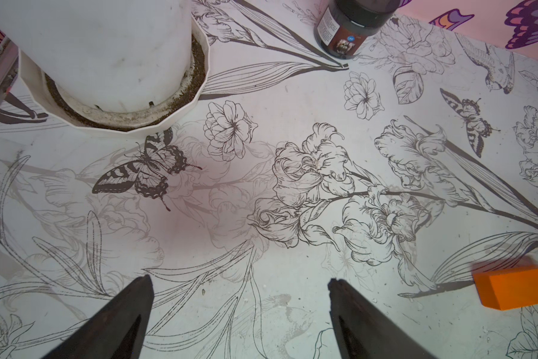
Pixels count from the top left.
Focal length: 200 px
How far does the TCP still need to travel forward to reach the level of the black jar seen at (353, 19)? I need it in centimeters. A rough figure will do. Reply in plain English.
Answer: Ignoring sideways offset, the black jar seen at (353, 19) is ahead of the fingertips along the tool axis by 21 cm.
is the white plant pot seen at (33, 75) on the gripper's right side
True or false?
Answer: false
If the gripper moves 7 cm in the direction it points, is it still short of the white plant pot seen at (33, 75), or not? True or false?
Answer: true
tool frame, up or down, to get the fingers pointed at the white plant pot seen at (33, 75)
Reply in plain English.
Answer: For pointing at the white plant pot seen at (33, 75), the required vertical shift in the tool frame is up.
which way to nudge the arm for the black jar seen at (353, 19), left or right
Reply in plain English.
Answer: With respect to the fingers, the black jar seen at (353, 19) is located on the right.
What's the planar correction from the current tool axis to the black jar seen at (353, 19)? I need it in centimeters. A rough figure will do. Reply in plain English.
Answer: To center the black jar seen at (353, 19) on the tool axis, the gripper moves 12 cm to the right and 13 cm up.
